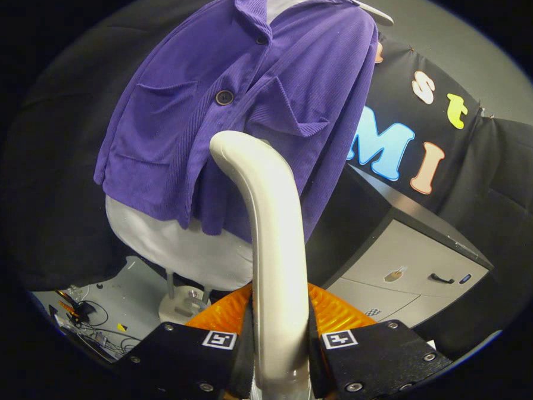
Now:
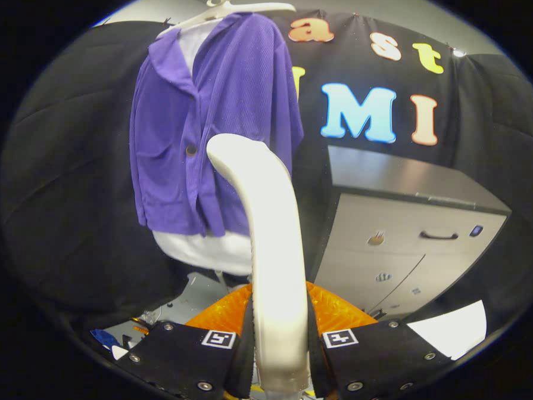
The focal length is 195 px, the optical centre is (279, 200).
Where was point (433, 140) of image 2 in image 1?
[428, 190]
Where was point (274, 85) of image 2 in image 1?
[359, 74]
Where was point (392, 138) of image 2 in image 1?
[395, 176]
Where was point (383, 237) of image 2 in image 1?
[401, 274]
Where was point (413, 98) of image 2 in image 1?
[426, 144]
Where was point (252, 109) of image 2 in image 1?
[327, 84]
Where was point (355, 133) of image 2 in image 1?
[362, 160]
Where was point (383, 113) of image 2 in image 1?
[395, 149]
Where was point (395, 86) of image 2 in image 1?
[415, 128]
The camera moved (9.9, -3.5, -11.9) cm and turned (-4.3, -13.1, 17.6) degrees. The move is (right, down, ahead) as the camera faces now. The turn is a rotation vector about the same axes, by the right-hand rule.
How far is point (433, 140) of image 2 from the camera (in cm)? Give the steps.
Same point in image 1: (428, 190)
Lens distortion: too large to triangulate
Estimated depth ~ 74.1 cm
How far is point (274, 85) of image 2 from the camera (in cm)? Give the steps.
Same point in image 1: (359, 74)
Lens distortion: too large to triangulate
Estimated depth ~ 29.3 cm
